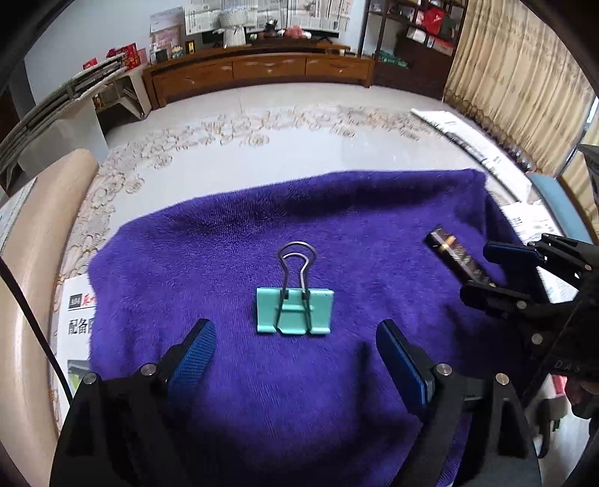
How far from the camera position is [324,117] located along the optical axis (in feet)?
0.917

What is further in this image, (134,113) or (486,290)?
(134,113)

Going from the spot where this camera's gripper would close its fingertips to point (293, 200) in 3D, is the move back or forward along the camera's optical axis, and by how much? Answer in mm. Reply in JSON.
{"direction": "forward", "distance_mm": 21}

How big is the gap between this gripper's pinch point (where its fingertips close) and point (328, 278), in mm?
36

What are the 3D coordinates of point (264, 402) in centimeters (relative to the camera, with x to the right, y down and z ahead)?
(-1.7, 7.8, 10.9)

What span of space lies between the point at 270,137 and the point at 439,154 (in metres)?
0.237

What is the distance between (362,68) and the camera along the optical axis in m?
1.384

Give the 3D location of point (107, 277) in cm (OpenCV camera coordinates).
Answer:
(-11.7, 1.0, 10.8)

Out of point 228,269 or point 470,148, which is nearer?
point 228,269

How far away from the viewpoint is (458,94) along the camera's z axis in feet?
4.962

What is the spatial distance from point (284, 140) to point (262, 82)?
168.9 cm

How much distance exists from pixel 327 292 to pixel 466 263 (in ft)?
0.407

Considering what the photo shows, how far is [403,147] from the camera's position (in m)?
0.255

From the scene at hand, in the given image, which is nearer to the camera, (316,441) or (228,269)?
(316,441)

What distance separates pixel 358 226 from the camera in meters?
0.171

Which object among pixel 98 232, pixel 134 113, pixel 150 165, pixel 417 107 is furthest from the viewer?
pixel 417 107

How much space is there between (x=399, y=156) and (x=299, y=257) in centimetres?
19.8

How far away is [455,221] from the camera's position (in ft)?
0.601

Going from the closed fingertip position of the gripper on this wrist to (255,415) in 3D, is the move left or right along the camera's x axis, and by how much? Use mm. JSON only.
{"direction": "left", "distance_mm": 22}

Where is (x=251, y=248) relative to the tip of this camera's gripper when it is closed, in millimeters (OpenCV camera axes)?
(-30, -43, 24)

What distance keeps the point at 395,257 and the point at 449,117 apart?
1.580 ft

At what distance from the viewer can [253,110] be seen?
28.6 centimetres

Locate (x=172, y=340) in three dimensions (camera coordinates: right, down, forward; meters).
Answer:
(-0.076, 0.049, 0.121)

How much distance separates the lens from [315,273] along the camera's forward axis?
5.91 inches

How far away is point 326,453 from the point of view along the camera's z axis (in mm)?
94

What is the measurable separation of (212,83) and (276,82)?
1.615ft

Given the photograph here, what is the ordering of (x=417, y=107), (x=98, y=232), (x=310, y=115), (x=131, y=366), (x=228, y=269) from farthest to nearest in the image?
(x=417, y=107) → (x=310, y=115) → (x=98, y=232) → (x=228, y=269) → (x=131, y=366)
